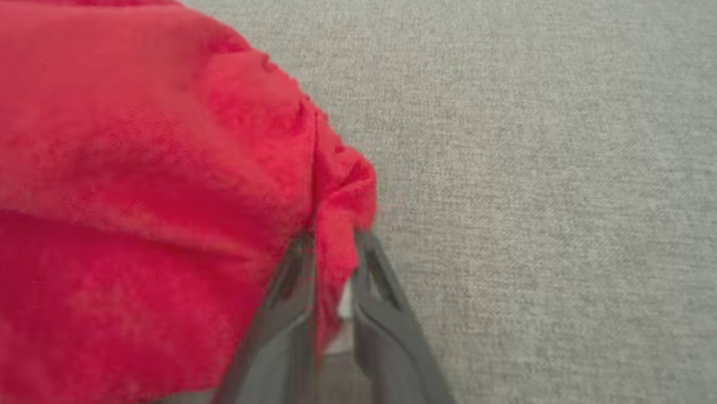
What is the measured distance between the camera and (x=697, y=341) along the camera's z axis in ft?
0.31

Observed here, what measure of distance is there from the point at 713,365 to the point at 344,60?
13.9 cm

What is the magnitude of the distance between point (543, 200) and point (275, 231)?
72 mm

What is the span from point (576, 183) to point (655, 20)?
99 millimetres

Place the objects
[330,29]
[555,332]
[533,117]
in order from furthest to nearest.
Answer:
[330,29], [533,117], [555,332]

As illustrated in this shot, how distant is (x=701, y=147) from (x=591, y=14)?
0.07 metres

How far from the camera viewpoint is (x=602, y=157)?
5.03 inches

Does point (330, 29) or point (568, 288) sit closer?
point (568, 288)

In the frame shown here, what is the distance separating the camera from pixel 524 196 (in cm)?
12.0

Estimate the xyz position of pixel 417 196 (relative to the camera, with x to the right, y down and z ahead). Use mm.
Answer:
(16, -1, 122)

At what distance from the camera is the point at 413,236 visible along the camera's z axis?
0.11 metres

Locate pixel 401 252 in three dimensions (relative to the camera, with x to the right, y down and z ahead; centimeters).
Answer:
(1.1, 1.3, 11.1)

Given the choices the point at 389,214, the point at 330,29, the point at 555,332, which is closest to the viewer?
the point at 555,332

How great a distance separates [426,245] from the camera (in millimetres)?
112

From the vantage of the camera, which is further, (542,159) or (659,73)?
(659,73)

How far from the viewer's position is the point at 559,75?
15.1 centimetres

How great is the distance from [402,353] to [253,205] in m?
0.05

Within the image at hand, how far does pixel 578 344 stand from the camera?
9.6 centimetres

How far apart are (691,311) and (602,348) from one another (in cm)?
2.4

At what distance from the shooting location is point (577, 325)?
3.87 inches

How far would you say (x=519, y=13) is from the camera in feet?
0.58

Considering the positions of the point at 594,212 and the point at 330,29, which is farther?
the point at 330,29

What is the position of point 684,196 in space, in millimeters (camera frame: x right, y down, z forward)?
(88, -1, 118)
